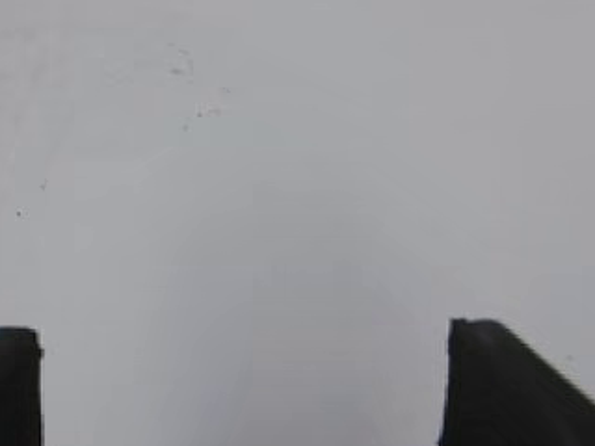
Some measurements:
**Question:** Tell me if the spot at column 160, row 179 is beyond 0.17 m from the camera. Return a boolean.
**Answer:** True

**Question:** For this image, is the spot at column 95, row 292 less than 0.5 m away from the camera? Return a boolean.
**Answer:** True

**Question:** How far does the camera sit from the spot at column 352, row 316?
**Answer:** 0.393 m

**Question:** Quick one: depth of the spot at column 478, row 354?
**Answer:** 0.107 m

